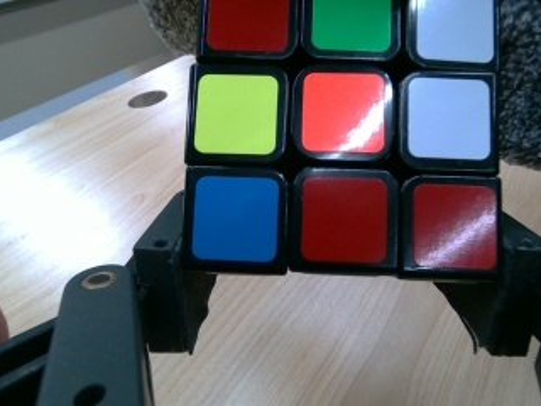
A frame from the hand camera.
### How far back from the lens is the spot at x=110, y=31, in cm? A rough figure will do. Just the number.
154

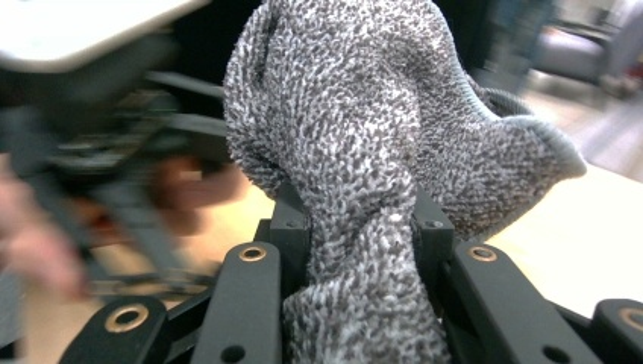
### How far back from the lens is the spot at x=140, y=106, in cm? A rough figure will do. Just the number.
14

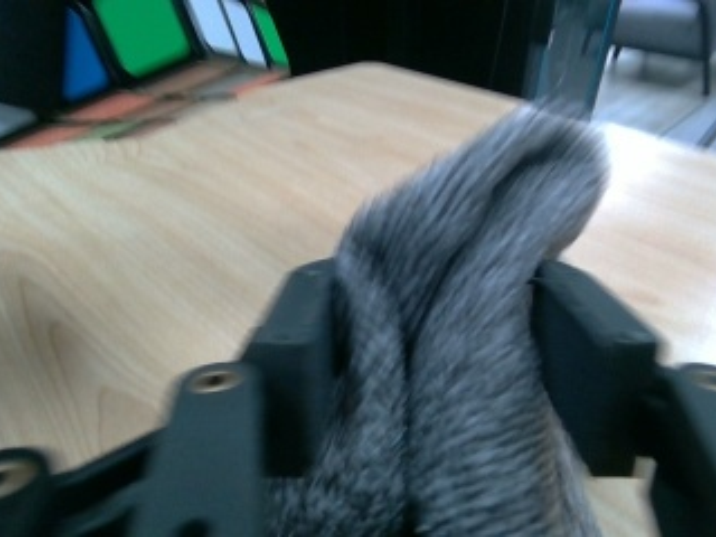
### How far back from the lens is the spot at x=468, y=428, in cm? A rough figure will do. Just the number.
9

